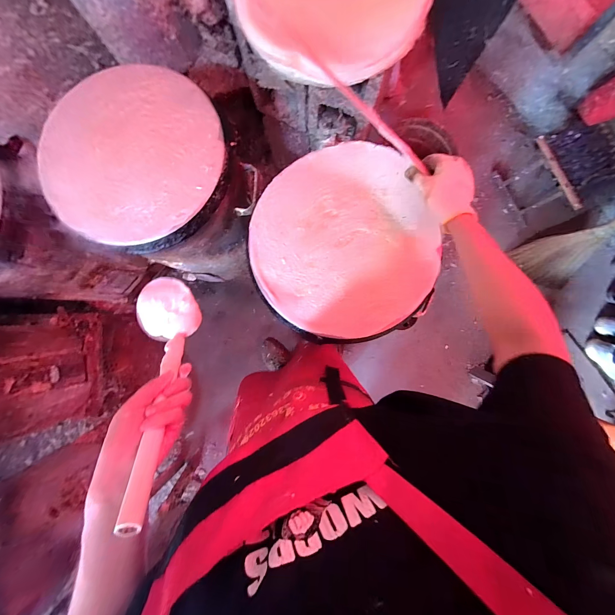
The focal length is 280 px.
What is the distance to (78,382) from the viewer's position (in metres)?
1.01

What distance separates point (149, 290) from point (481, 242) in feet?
1.63

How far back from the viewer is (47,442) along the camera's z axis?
142.7 cm

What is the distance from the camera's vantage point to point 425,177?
0.48 metres

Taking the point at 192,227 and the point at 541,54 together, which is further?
the point at 541,54

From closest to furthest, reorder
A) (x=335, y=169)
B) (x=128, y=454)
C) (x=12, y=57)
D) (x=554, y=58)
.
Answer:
(x=128, y=454) → (x=335, y=169) → (x=12, y=57) → (x=554, y=58)

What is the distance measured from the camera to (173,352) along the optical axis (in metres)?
0.39

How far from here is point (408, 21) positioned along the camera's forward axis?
536 mm

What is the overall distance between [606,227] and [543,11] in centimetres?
92.8

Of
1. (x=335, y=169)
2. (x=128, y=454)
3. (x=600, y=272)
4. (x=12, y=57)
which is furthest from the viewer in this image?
(x=600, y=272)

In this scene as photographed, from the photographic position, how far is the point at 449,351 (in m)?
1.37

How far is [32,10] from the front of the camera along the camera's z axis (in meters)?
0.89

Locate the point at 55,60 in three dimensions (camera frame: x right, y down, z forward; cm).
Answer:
(-91.7, -90.2, 102.3)

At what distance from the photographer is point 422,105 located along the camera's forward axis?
56.32 inches

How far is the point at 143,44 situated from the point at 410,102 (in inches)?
47.94

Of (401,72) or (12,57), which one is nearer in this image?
(12,57)

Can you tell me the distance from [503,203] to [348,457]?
5.217 feet

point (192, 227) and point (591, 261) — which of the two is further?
point (591, 261)

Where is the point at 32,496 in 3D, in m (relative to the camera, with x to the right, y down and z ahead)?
(-0.732, 0.504, 0.748)

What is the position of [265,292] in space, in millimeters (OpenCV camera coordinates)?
(-83, -30, 557)

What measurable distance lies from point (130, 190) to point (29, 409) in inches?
30.10

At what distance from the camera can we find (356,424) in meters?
0.30

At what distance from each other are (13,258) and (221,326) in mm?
879
